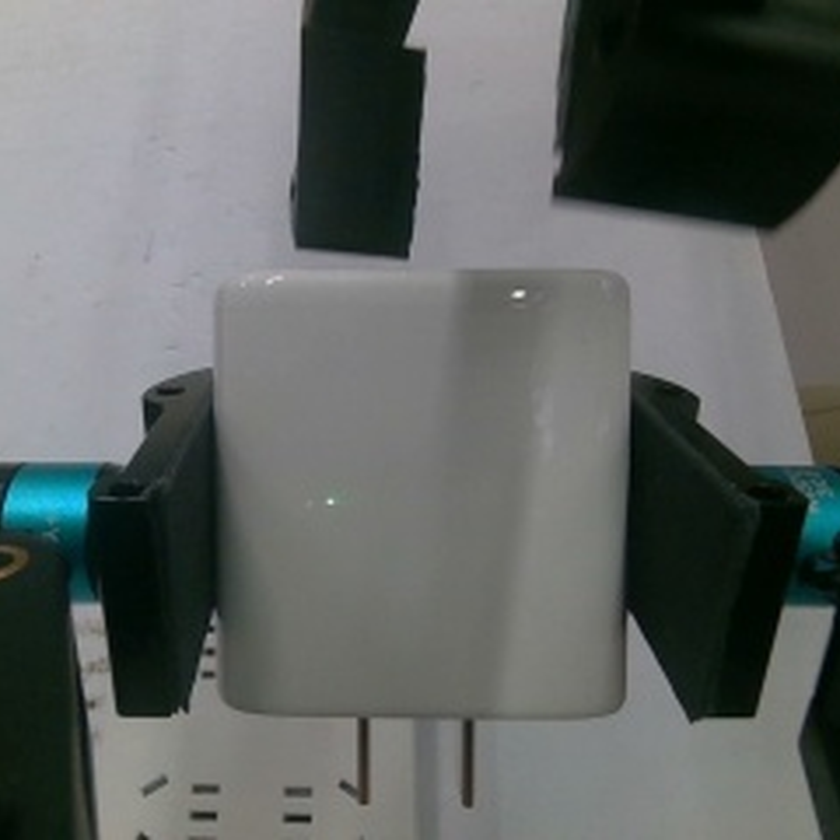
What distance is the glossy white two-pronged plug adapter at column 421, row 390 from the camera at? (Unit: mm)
79
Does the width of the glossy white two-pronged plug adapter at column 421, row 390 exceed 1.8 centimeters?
Yes.
